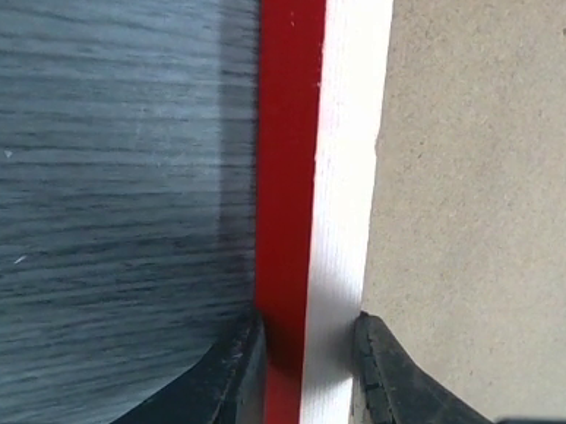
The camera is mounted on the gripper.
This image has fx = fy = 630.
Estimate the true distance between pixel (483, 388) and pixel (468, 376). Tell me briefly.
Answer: Between pixel (483, 388) and pixel (468, 376), the distance is 1.3cm.
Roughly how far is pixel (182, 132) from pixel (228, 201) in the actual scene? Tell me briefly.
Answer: The vector from pixel (182, 132) to pixel (228, 201) has a length of 1.9cm.
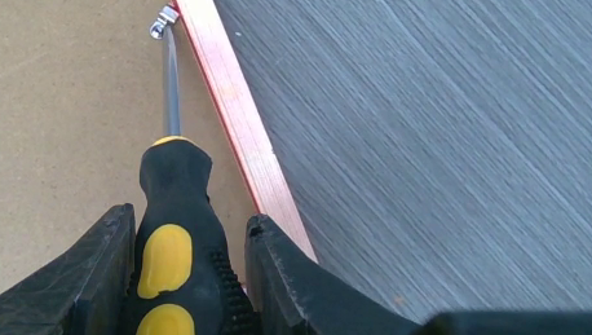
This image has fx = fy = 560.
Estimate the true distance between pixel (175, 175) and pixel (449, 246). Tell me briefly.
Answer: Between pixel (175, 175) and pixel (449, 246), the distance is 16.1cm.
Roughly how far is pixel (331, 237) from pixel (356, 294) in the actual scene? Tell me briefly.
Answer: The vector from pixel (331, 237) to pixel (356, 294) has a length of 16.2cm.
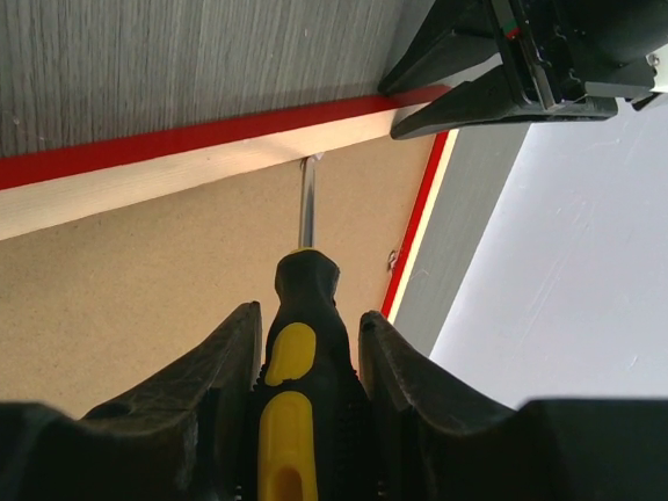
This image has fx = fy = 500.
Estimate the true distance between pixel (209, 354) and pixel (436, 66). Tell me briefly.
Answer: Between pixel (209, 354) and pixel (436, 66), the distance is 22.4cm.
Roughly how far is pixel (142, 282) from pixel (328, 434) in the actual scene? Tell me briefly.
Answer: The vector from pixel (142, 282) to pixel (328, 434) has a length of 14.0cm.
